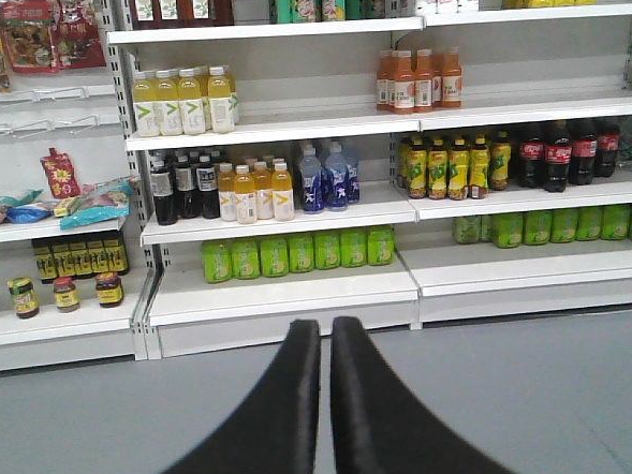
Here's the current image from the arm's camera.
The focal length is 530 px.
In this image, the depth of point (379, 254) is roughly 6 feet.
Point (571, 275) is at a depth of 6 feet.
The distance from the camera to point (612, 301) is 6 feet.
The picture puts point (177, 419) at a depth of 5 feet.
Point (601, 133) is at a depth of 6 feet.
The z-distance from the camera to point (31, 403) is 5 feet.
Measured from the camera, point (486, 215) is 7 feet away.
